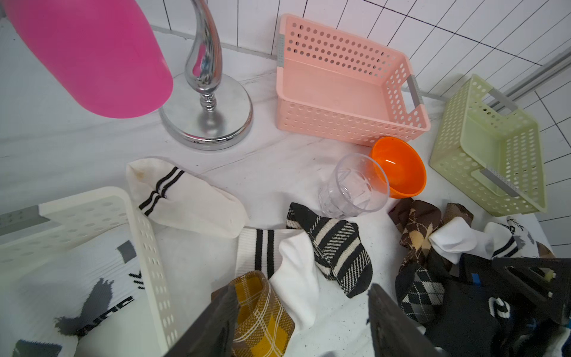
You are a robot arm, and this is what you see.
Q1. Depth to the surface at (x=324, y=195), please. (in centimeters) Leave out the unit.
A1. 31.0

Q2. depth of the yellow plaid sock at (x=262, y=312)
(in centimeters) Leave out the unit.
A2. 20.1

Q3. What is the distance between the camera and the surface at (x=431, y=95)? (in centimeters) Leave out the unit.
A3. 60.7

Q4. If you measured from the camera, how much farther would the surface at (x=173, y=101) be than the surface at (x=86, y=101)? (in centimeters) Leave out the unit.
A4. 14.5

Q5. Is it the surface at (x=358, y=127) or the surface at (x=379, y=323) that's farther from the camera?
A5. surface at (x=358, y=127)

Q6. Q: distance between the surface at (x=486, y=305) and the yellow plaid sock at (x=262, y=312)? (in centimeters) Leave out the unit.
A6. 33.5

Q7. Compute the depth of the surface at (x=486, y=305) in camera coordinates. (in centimeters) Leave out the unit.
A7. 29.7

